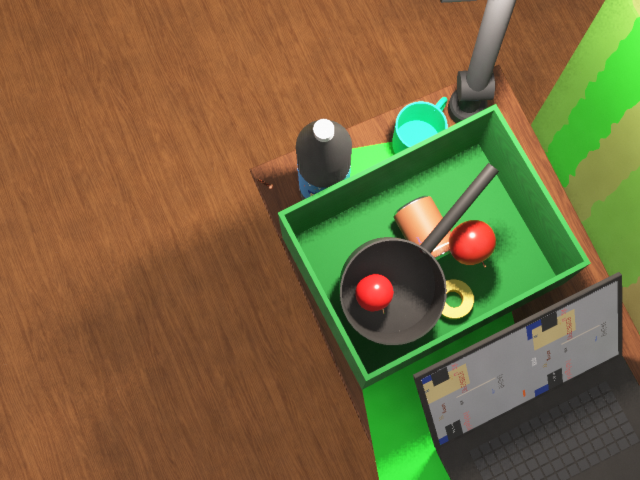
Is pixel x=380, y=285 more distant from the camera than 3 m? Answer in JSON.
Answer:
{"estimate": false}
Measure the laptop at x=540, y=397 to pixel x=22, y=245, straight line. Measure in metres. Answer in JSON.
Answer:
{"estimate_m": 1.40}
Compute the depth of the pot at x=405, y=277 in camera coordinates. Measure in metres. Answer in JSON.
Answer:
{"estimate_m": 1.60}
i need the depth for the mug at x=418, y=123
Measure in metres. Answer in JSON.
Answer:
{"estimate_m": 1.73}
Where along the depth axis is the laptop at x=540, y=397, counting from the camera (metres)? Answer in JSON.
Answer:
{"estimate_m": 1.61}
